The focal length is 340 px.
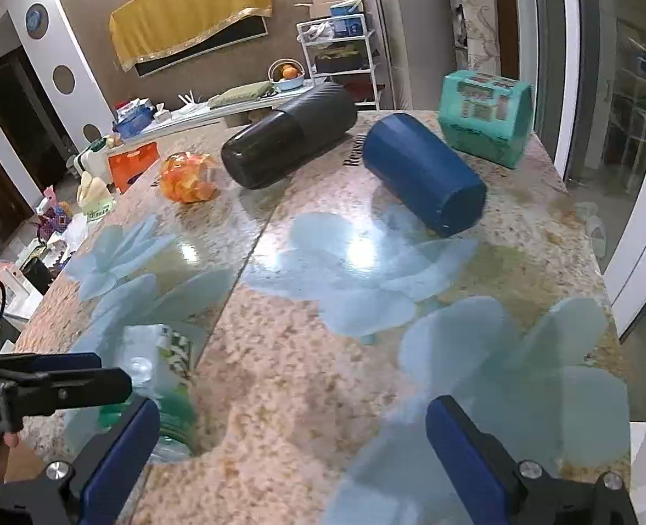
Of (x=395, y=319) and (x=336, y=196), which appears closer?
(x=395, y=319)

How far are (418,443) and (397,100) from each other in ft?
5.79

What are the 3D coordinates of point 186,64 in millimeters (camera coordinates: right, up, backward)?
(-882, 1387, -1880)

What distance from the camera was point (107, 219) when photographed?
0.46 metres

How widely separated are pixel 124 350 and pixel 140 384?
0.098 feet

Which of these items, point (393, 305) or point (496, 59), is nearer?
point (393, 305)

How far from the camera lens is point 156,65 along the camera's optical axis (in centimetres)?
186.6

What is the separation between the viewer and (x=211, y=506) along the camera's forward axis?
0.16 metres

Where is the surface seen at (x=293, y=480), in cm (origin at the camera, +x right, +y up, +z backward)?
(-1.5, -12.7, -16.7)

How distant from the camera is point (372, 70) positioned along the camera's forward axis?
57.12 inches

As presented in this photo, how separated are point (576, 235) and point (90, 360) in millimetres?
439

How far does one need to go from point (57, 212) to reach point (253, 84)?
1355 mm

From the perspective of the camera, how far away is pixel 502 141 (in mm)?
301

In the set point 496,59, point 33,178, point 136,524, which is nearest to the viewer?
point 136,524

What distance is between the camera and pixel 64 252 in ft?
3.27

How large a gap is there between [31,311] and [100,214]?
43.7 centimetres

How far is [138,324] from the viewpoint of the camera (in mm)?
280

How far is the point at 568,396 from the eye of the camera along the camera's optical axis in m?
0.17

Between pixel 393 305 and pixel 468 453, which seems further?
pixel 393 305

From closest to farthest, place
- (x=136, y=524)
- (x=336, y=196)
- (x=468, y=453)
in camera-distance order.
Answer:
(x=468, y=453)
(x=136, y=524)
(x=336, y=196)

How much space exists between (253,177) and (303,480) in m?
0.31

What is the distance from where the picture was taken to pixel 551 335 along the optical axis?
0.20 m

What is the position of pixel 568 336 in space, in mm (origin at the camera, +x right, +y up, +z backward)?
(182, -47, -194)
